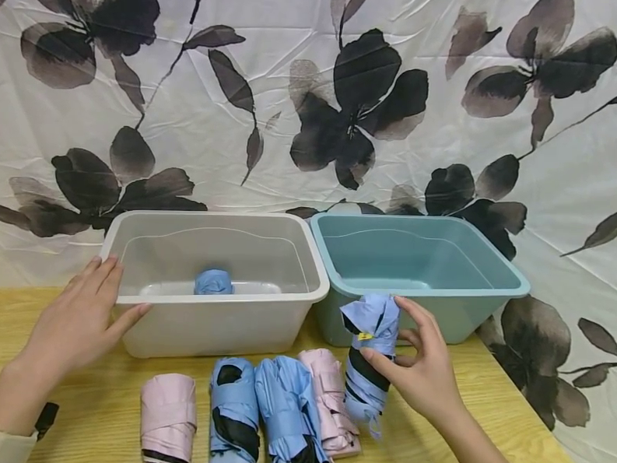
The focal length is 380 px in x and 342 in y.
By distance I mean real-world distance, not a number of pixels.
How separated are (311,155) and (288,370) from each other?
375 millimetres

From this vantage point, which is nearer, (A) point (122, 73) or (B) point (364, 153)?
(A) point (122, 73)

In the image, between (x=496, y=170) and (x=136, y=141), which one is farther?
(x=496, y=170)

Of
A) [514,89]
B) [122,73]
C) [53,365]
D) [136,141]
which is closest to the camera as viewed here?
[53,365]

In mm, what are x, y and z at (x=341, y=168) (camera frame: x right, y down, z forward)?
(54, -119, 655)

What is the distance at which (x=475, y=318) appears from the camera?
27.50 inches

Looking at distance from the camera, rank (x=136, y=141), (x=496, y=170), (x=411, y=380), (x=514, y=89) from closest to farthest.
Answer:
(x=411, y=380)
(x=136, y=141)
(x=514, y=89)
(x=496, y=170)

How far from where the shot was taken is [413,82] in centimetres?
59.7

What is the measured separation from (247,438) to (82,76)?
0.553 m

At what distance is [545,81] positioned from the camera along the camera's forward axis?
575 mm

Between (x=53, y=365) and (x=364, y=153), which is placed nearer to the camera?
(x=53, y=365)

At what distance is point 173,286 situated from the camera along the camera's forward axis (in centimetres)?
68.8

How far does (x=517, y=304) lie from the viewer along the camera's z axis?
0.661m

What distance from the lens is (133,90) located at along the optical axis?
0.497m

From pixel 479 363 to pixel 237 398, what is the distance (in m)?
0.437

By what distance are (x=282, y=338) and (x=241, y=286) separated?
18.4 centimetres

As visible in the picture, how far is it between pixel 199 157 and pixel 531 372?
646 millimetres

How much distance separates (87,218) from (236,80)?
346 millimetres

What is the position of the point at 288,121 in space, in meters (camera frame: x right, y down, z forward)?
(-0.032, -0.185, 0.580)

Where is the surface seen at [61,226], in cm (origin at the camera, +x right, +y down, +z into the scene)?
(-41.3, -1.0, 59.5)

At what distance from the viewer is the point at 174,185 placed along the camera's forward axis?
0.599m

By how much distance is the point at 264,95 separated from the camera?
0.551 m

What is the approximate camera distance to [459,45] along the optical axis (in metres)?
0.573
